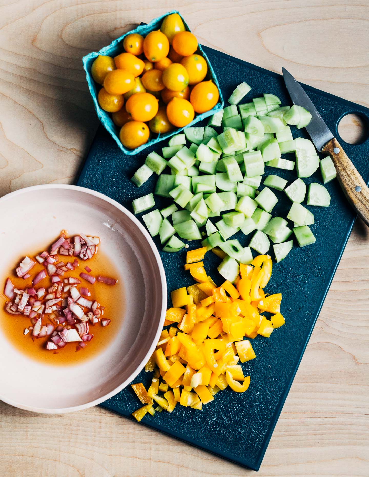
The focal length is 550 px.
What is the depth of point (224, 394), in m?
0.486
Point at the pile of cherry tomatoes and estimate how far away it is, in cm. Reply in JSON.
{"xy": [154, 83], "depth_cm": 44.9}
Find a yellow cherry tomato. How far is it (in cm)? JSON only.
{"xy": [142, 106], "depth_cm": 44.0}
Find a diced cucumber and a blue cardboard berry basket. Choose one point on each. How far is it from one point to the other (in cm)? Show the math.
Diced cucumber: at (281, 164), depth: about 48.4 cm
Blue cardboard berry basket: at (116, 51), depth: about 46.4 cm
Difference in the image plane: about 16.9 cm
Depth difference = 48.4 - 46.4 = 2.0 cm
Total distance = sqrt(difference in the image plane^2 + depth difference^2) = sqrt(16.9^2 + 2.0^2) = 17.0 cm
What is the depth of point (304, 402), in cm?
49.9
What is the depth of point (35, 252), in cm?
47.8
